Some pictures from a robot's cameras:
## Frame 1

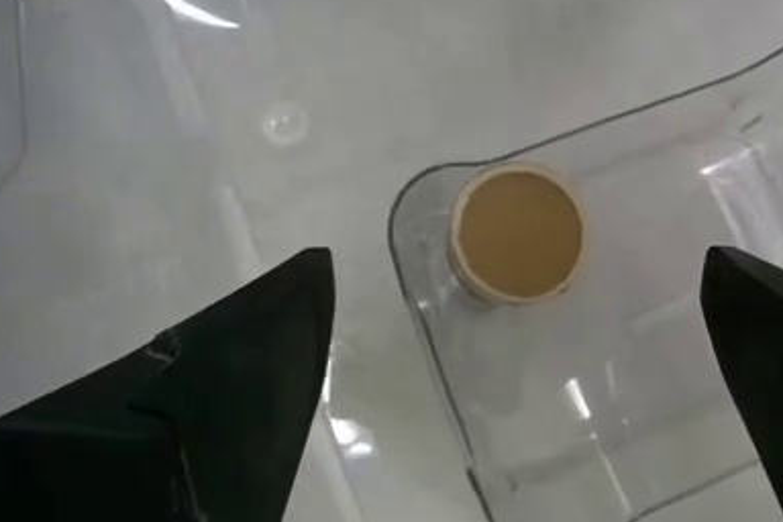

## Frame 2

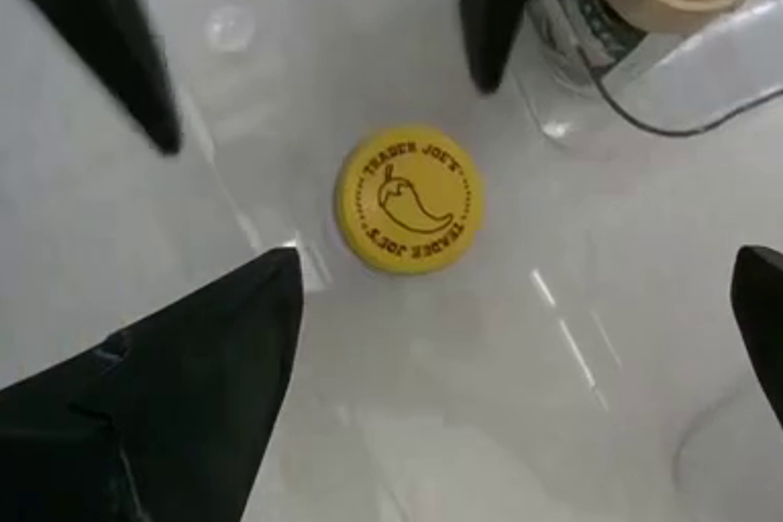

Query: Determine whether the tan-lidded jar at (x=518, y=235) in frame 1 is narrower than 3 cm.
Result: no
